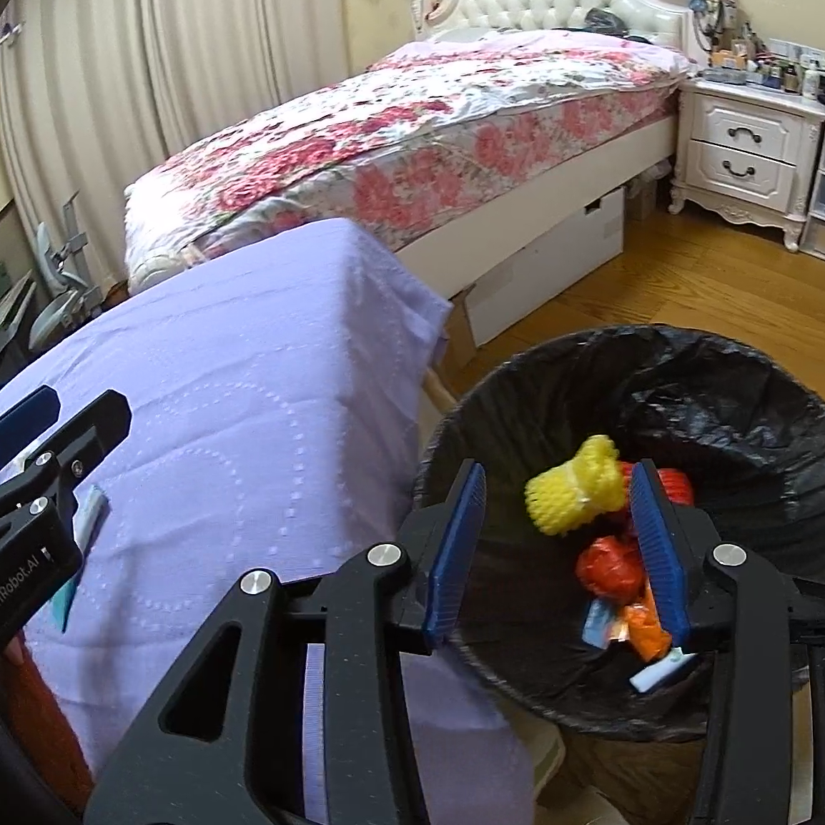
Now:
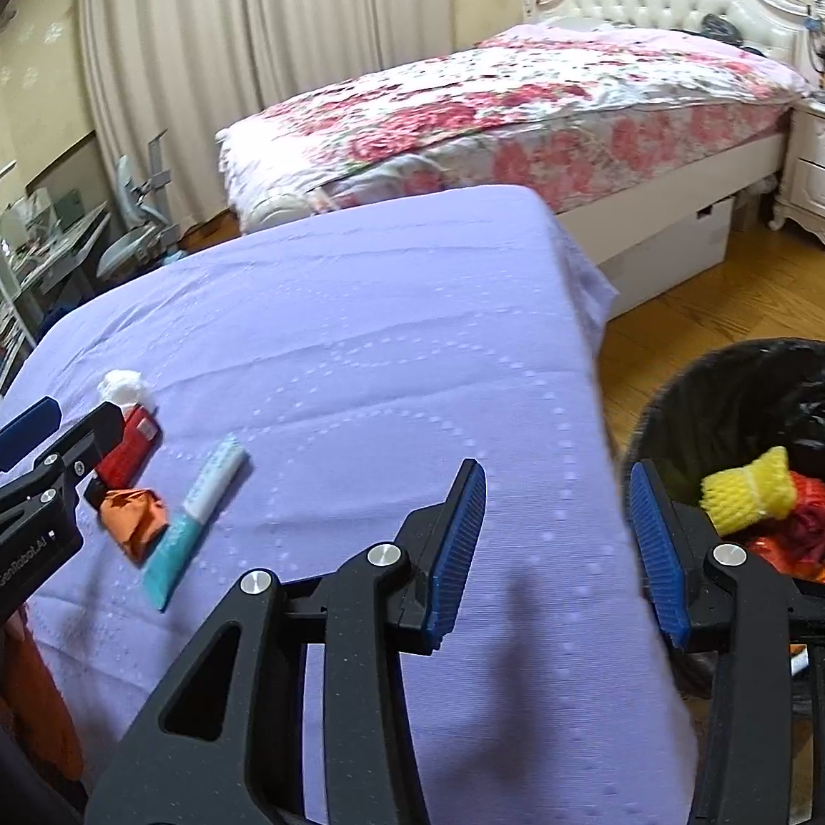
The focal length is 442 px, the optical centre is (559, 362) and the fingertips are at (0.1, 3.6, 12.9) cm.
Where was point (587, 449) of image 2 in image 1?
[315, 470]
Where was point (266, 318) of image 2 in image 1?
[127, 379]
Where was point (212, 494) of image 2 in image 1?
[84, 534]
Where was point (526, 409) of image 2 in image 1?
[276, 438]
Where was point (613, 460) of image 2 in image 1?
[355, 478]
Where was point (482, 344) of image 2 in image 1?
[257, 383]
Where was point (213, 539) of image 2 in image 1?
[88, 569]
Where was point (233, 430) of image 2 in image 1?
[98, 480]
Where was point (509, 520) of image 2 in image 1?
[250, 537]
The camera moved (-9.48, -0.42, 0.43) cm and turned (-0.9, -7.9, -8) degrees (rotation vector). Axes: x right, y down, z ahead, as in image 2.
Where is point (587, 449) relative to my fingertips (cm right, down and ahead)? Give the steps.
In image 1: (315, 470)
Lens distortion: too large to triangulate
Depth by eye: about 17.0 cm
Right of the camera = (x - centre x) * depth / focal length = (587 - 559) * 17.0 / 442 = 1.1 cm
Down from the camera = (y - centre y) * depth / focal length = (449 - 362) * 17.0 / 442 = 3.3 cm
From the fingertips = (right, down, depth) - fingertips = (1.1, 3.3, 17.0) - (0.1, 3.6, 12.9) = (1.0, -0.3, 4.1) cm
Would the fingertips close on that exact spot? no
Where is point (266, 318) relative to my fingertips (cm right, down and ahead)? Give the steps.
In image 1: (127, 379)
Lens distortion: too large to triangulate
Depth by eye: about 24.8 cm
Right of the camera: about -19.7 cm
Down from the camera: about -3.0 cm
From the fingertips = (right, down, depth) - fingertips = (-19.7, -3.0, 24.8) - (0.1, 3.6, 12.9) = (-19.8, -6.6, 11.9) cm
Would the fingertips close on that exact spot? no
